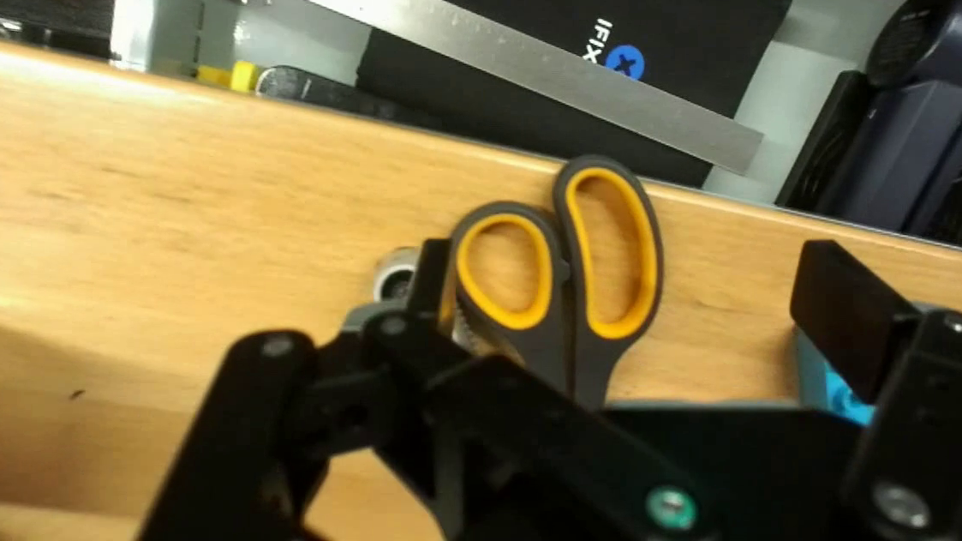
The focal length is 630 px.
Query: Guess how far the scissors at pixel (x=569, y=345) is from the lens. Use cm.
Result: 22.9 cm, roughly.
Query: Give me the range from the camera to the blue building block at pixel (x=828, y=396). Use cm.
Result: Roughly 24.8 cm.
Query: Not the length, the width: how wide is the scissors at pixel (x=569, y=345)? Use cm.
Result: Best guess: 7.6 cm.
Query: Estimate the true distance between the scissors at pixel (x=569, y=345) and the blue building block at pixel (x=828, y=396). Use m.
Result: About 0.108 m.
